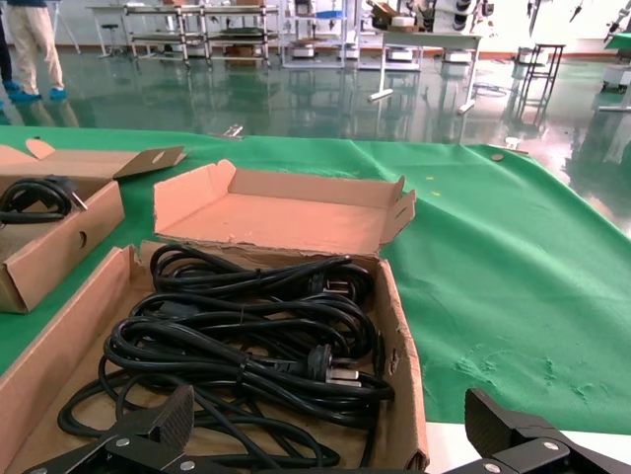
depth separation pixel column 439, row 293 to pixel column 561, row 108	288.1 centimetres
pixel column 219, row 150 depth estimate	65.4 centimetres
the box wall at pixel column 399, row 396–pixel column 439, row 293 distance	16.6 centimetres
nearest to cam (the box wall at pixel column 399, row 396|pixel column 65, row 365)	the box wall at pixel column 399, row 396
